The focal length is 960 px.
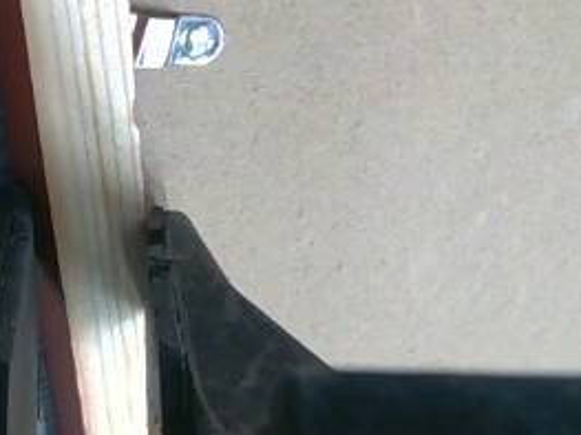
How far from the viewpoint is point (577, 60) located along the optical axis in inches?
7.72

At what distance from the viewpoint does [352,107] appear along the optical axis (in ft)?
0.554

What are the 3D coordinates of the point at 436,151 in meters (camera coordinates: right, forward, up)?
(0.026, 0.187, 0.013)

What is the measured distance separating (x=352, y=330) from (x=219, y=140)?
63 mm

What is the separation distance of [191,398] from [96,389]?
0.086 metres

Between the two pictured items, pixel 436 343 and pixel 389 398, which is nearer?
pixel 389 398

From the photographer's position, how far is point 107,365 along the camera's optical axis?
0.157 meters

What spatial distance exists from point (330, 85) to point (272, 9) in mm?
20

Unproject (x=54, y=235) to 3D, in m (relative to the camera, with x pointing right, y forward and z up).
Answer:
(-0.035, 0.139, -0.003)

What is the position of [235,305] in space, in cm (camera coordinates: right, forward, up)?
(-0.6, 10.2, -0.9)

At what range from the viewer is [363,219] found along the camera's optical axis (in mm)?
186

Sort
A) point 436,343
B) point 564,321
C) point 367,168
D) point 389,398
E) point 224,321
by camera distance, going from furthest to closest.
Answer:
point 564,321 > point 436,343 > point 367,168 > point 224,321 > point 389,398

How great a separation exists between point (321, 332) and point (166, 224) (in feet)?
0.242

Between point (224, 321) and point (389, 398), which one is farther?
point (224, 321)

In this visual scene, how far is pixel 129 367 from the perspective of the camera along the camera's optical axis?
6.28 inches

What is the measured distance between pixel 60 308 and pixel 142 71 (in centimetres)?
3.9

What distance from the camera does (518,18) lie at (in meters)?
0.180

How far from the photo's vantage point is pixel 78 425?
0.164 meters

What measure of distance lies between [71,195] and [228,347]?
0.054 m

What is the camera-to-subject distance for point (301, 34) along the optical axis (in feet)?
0.505

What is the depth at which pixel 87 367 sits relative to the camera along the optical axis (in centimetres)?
15.5

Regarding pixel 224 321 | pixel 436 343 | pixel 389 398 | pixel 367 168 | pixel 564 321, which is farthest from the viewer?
pixel 564 321
